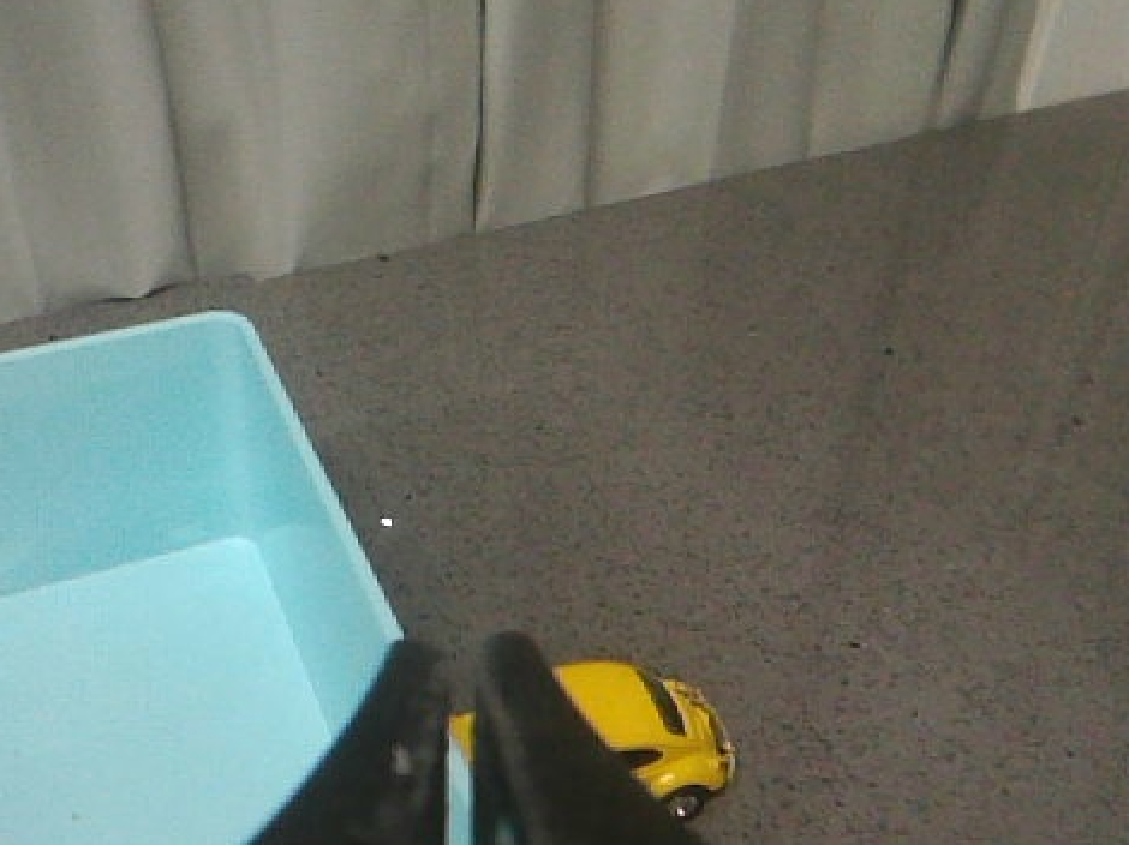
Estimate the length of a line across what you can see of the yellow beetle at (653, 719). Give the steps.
Physical span ≈ 5.4 cm
Edge pixels: (601, 660), (717, 791)
Span in pixels = √((717 − 601)² + (791 − 660)²) = 175 px
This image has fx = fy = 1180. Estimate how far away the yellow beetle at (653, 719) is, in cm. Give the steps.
Distance = focal length × physical span ÷ span in pixels = 1180 × 5.4 ÷ 175 = 36.4 cm
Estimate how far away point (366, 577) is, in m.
0.32
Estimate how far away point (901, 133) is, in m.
0.81
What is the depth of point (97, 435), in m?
0.43
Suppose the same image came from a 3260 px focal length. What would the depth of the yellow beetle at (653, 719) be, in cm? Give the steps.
Distance = focal length × physical span ÷ span in pixels = 3260 × 5.4 ÷ 175 = 100.6 cm
